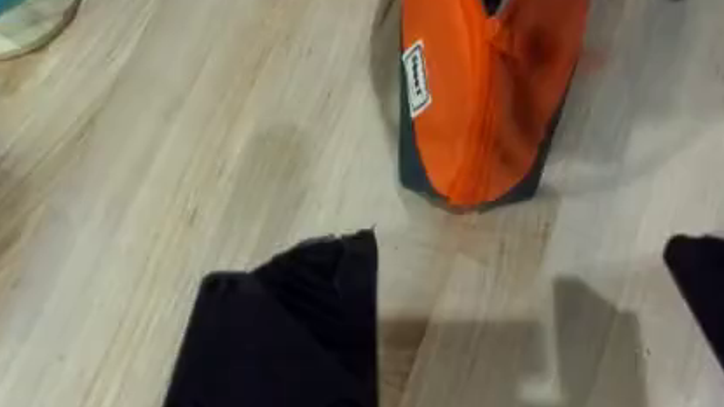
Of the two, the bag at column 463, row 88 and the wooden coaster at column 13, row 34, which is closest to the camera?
The bag sits closer.
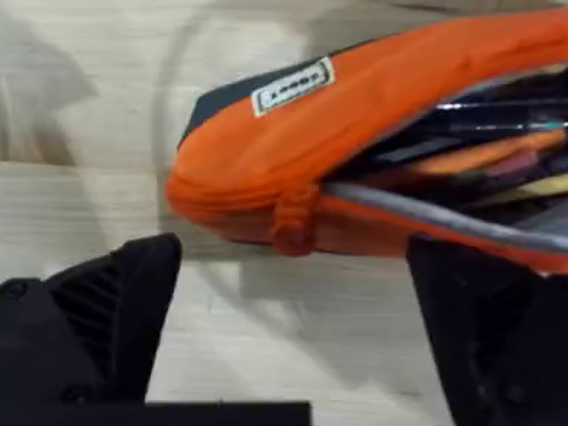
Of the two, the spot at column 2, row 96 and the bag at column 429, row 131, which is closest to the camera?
The bag at column 429, row 131 sits closer.
